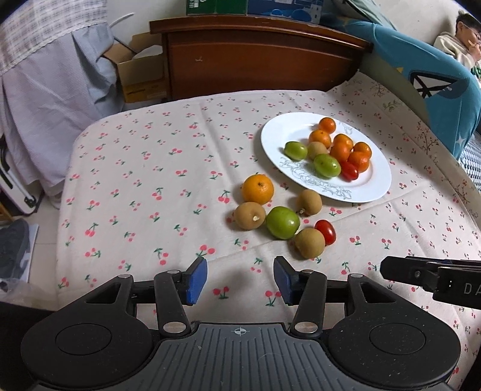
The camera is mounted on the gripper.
[request] Should a person facing the camera turn right to look at the cherry tomato near <324, 227>?
[reply] no
[request] Nudging the cardboard box near <141, 76> so it sits nearer the image's vertical centre line means moving it which way, left or right?
[reply] right
